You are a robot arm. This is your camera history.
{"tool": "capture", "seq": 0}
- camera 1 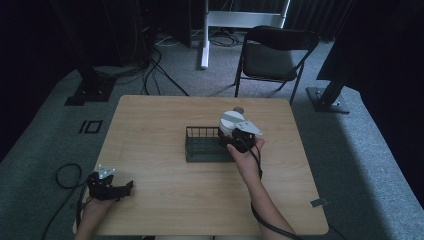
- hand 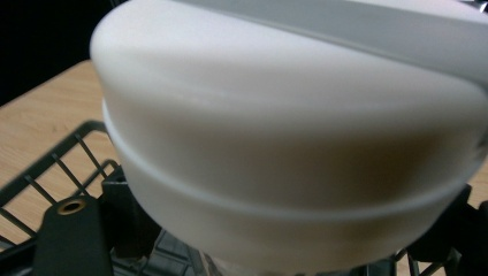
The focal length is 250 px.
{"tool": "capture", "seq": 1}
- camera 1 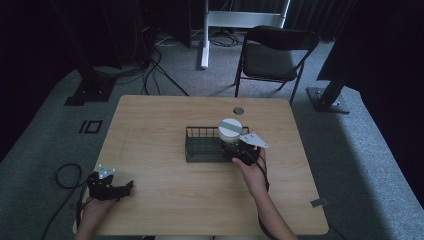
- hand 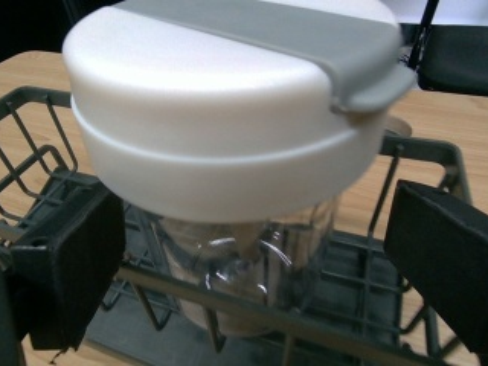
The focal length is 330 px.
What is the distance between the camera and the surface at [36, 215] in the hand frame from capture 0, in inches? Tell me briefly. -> Maybe 9.8 in.
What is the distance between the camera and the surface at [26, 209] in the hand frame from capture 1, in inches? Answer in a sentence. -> I'd say 9.9 in.
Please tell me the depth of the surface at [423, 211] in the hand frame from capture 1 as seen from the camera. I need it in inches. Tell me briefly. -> About 3.2 in.
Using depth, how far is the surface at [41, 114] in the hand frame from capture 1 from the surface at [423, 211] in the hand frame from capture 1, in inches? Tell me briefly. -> Roughly 15.8 in.
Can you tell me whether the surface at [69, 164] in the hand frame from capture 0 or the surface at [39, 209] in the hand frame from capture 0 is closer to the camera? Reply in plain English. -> Looks like the surface at [39, 209] in the hand frame from capture 0.
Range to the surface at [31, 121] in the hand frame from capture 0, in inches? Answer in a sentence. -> I'd estimate 14.7 in.
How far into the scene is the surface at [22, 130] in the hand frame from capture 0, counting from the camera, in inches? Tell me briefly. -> Somewhere near 14.1 in.
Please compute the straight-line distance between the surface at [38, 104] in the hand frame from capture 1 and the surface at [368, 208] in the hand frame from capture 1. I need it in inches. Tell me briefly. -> About 14.9 in, straight-line.
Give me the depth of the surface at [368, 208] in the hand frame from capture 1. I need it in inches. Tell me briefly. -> Estimated at 9.7 in.
